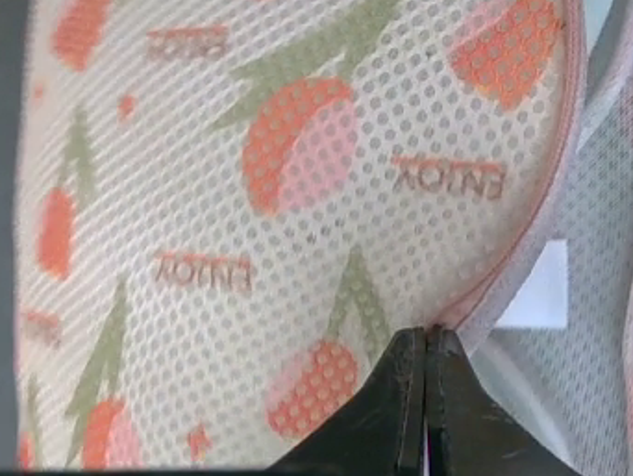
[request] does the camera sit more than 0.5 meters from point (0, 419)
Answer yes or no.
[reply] No.
